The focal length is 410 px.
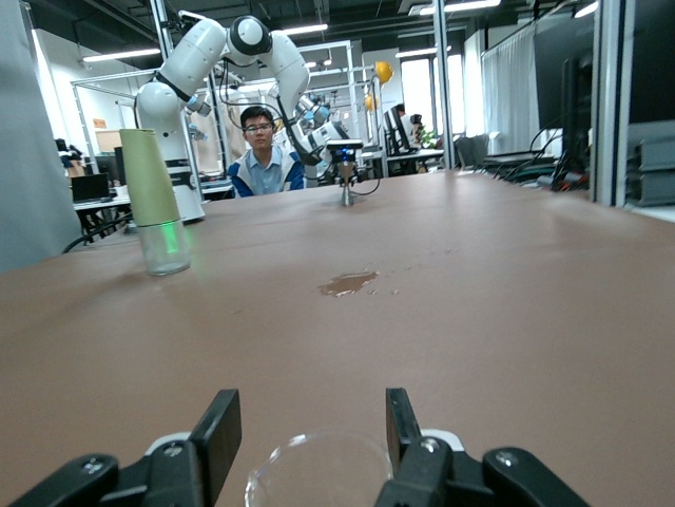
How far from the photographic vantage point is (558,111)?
1.296 meters

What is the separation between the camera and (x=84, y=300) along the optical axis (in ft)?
1.917

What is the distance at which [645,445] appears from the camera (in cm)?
20.8

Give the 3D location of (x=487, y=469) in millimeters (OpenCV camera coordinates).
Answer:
(38, 55, 104)

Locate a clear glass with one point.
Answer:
(317, 469)

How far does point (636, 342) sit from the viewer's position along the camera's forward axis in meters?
0.302

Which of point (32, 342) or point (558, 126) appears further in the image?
point (558, 126)

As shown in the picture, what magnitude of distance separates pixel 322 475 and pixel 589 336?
9.27 inches

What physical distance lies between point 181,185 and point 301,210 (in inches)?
13.99

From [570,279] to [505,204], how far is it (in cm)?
48.4

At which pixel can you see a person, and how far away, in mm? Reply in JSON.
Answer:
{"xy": [265, 148], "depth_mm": 2204}

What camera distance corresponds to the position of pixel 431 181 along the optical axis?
58.81 inches

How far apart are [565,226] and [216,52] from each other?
3.384 ft

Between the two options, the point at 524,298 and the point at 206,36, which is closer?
the point at 524,298

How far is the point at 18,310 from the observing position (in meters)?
0.578

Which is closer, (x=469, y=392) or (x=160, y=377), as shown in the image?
(x=469, y=392)

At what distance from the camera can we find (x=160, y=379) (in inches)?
13.31

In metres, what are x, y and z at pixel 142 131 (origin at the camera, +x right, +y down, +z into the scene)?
(-0.304, -0.191, 0.625)

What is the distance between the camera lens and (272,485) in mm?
215
